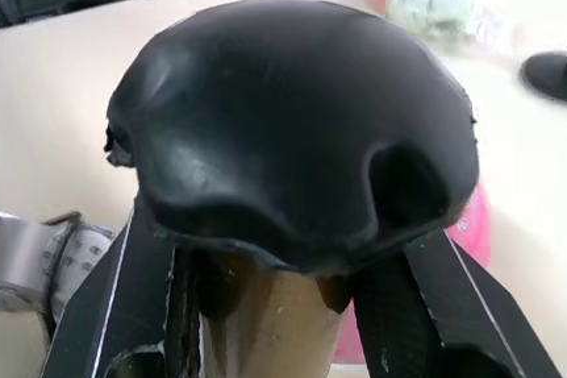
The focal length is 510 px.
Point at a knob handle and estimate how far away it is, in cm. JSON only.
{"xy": [294, 128], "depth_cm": 5.7}
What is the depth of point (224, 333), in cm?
8.5
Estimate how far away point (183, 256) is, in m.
0.074
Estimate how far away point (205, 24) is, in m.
0.066
